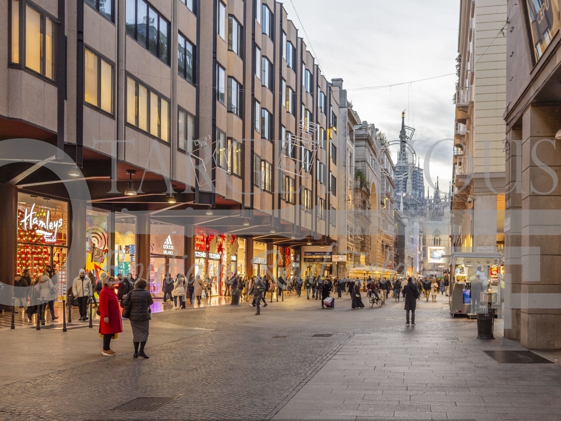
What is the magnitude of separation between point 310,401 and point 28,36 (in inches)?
489

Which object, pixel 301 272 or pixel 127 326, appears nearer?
pixel 127 326

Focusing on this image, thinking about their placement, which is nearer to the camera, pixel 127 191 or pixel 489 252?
pixel 127 191

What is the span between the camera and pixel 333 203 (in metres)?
65.8

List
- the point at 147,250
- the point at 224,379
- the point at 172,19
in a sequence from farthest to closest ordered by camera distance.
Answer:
the point at 147,250 → the point at 172,19 → the point at 224,379

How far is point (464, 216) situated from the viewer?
51339 millimetres

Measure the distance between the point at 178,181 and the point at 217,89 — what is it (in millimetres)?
6814

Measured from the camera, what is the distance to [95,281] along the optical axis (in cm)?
2855

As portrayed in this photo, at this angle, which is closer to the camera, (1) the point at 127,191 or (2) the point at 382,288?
(1) the point at 127,191

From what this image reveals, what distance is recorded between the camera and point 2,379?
434 inches

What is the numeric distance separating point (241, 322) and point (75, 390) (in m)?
14.4

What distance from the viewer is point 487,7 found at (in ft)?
119

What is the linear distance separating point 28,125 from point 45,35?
2.79 meters

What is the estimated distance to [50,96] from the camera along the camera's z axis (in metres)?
18.0

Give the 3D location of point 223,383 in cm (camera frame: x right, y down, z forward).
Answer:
(-92, 279, 1112)

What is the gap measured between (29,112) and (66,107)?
8.79 feet

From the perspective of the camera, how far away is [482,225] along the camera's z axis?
36.7 metres

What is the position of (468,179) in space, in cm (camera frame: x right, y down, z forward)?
(1014, -165, 3721)

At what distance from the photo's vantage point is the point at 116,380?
1125 centimetres

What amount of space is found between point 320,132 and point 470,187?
21537 mm

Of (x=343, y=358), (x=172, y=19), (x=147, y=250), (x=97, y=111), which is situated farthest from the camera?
(x=147, y=250)

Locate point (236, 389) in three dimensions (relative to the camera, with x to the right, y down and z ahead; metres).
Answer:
(-0.67, 2.74, 10.58)

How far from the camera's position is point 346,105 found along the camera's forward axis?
7689 centimetres
